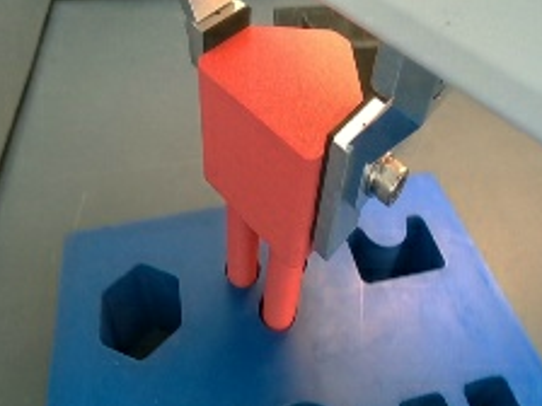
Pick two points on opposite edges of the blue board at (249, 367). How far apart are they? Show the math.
True size ≈ 23.0 cm
Edges: (54, 367), (540, 367)
Apparent size = 540 − 54 = 486 px
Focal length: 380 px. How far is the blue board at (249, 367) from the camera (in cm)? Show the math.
Distance = focal length × true size / apparent size = 380 × 23.0 / 486 = 18.0 cm
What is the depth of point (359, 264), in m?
0.23
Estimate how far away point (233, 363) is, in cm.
17.8
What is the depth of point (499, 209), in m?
0.30
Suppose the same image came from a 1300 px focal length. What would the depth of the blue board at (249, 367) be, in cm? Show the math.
Distance = focal length × true size / apparent size = 1300 × 23.0 / 486 = 61.5 cm
